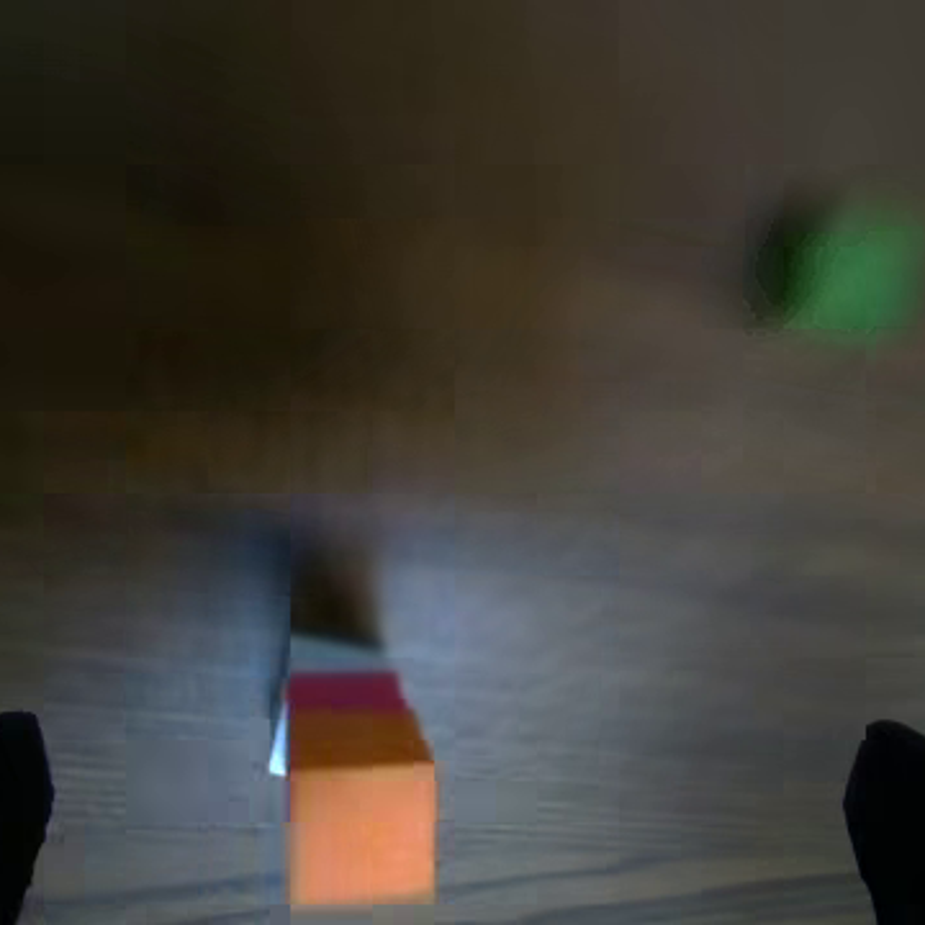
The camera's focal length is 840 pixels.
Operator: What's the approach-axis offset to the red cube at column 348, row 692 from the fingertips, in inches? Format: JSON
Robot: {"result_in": 2.6}
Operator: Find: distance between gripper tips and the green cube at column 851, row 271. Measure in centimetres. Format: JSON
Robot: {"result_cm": 17.2}
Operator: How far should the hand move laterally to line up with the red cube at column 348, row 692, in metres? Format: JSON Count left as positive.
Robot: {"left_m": 0.024}
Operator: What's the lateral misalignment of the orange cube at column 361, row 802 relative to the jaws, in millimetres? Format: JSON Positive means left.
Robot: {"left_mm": 15}
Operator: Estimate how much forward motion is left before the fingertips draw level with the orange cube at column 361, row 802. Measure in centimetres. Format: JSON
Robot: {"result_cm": 2.8}
